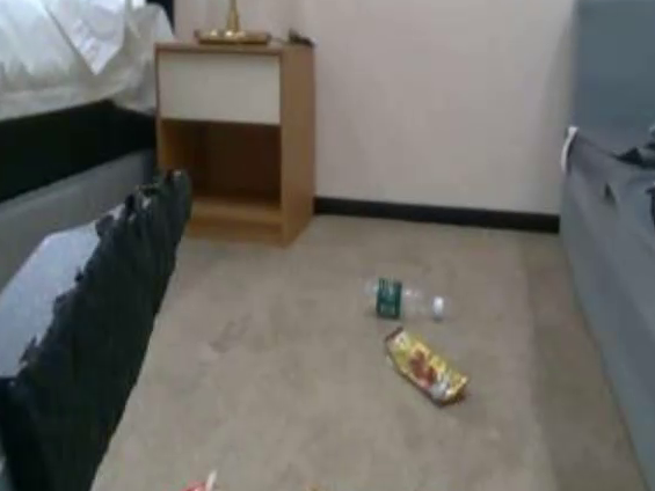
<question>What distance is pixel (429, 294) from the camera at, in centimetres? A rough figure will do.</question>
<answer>Approximately 137 centimetres</answer>
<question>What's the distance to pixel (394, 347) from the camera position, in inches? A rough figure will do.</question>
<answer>Approximately 44 inches</answer>
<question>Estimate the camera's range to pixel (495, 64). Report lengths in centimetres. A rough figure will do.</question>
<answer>Approximately 172 centimetres</answer>
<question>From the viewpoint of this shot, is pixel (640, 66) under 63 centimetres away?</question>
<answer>Nope</answer>
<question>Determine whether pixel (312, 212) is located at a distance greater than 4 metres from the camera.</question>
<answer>Nope</answer>
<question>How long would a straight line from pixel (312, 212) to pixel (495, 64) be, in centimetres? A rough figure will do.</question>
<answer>Approximately 70 centimetres</answer>
